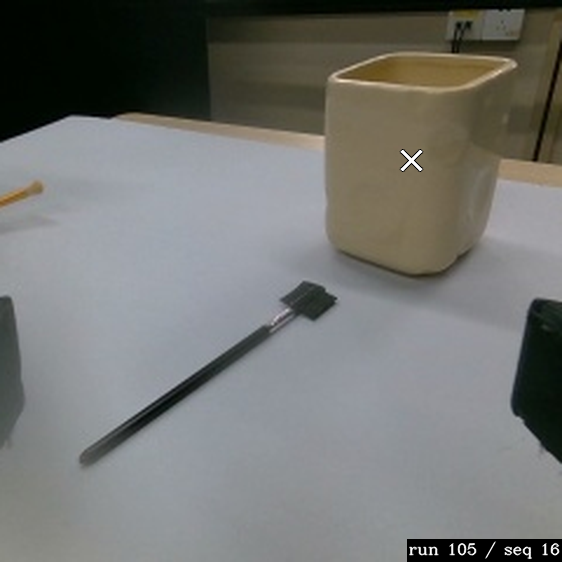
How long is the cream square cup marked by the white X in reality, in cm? 13.8
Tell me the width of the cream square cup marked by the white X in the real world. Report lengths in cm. 9.6
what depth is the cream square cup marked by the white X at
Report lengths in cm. 26.2
